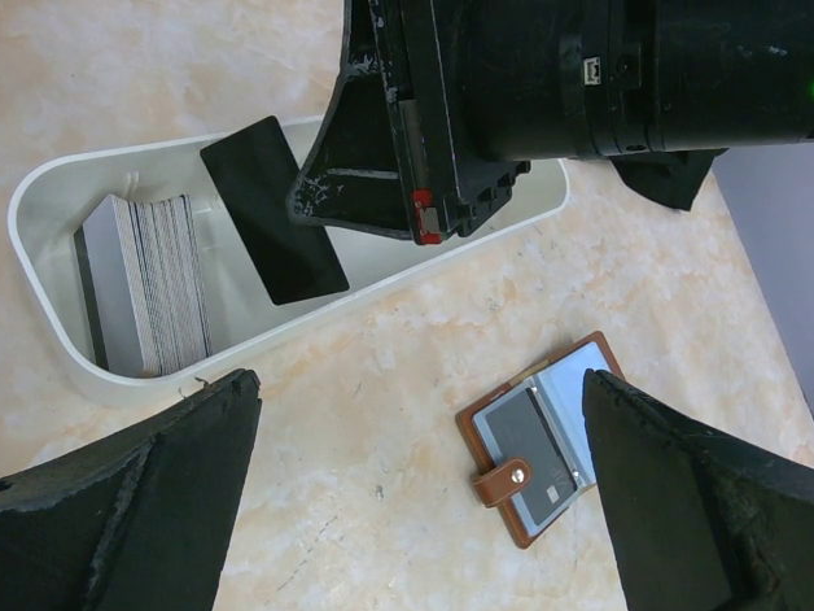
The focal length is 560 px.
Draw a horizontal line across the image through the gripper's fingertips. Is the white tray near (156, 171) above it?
yes
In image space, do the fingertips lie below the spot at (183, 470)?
no
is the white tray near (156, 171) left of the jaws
yes
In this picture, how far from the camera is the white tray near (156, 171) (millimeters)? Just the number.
271
